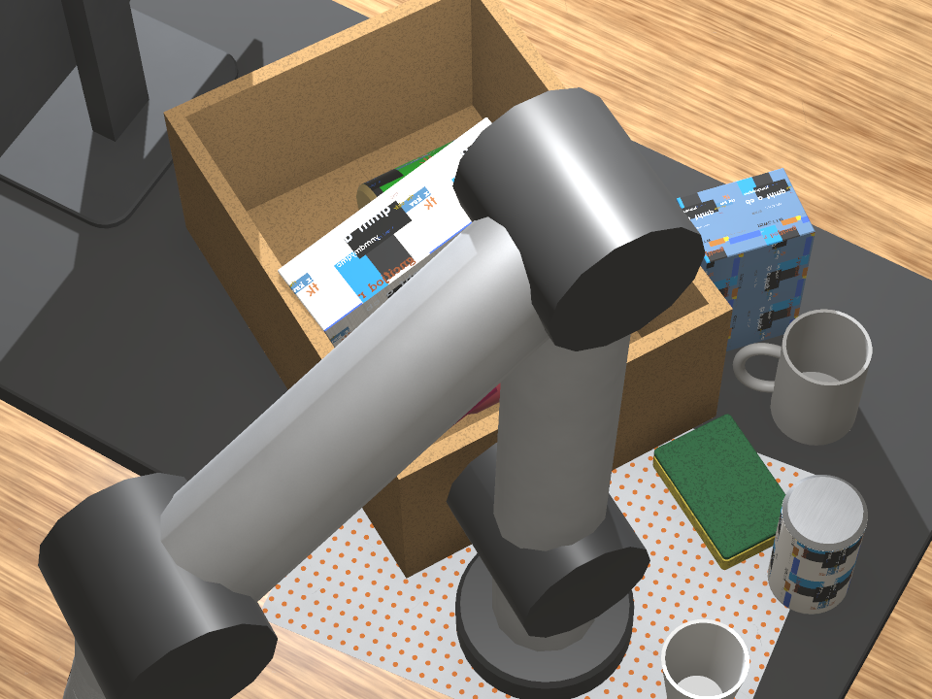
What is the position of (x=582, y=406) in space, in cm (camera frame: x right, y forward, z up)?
(7.6, 155.4, -3.7)

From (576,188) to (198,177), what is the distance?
647 mm

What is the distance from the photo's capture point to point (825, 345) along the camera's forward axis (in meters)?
1.999

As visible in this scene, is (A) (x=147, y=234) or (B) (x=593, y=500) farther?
(A) (x=147, y=234)

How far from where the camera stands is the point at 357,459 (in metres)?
1.427

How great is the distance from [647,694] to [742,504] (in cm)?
17.8

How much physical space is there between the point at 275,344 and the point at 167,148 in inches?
10.42

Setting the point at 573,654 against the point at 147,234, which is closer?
the point at 573,654

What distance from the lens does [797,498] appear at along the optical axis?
1842mm

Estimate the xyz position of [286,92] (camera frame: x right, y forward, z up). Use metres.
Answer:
(-0.152, 2.027, 0.218)

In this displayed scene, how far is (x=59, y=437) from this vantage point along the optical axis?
3.107 meters

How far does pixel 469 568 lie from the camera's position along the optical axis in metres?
1.911

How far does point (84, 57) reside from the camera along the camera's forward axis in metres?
2.071

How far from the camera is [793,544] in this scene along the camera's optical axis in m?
1.837

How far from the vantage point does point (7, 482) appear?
3073 mm

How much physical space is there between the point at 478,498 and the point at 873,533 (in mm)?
384

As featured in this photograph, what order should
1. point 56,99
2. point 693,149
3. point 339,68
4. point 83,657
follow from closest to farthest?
point 83,657 < point 339,68 < point 56,99 < point 693,149
